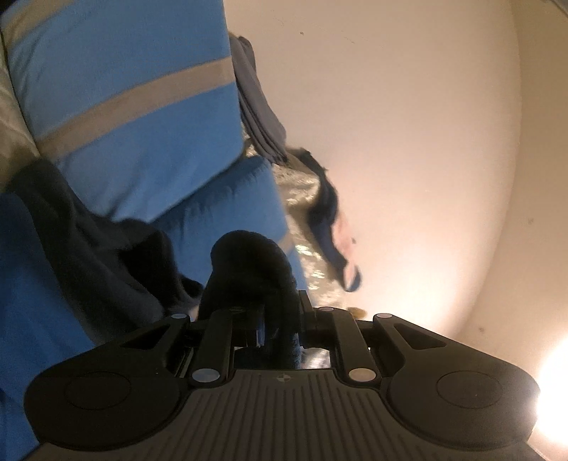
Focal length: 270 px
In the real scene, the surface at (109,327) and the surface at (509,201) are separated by 2191 mm, point to point.
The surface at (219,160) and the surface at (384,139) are 647 mm apart.
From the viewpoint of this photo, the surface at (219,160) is 427 mm away.
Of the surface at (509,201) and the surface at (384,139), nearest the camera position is the surface at (384,139).
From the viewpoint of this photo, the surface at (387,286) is 1222 mm away.
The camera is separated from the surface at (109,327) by 255 mm.
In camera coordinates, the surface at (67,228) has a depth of 205 mm.
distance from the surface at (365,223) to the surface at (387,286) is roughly 430 mm
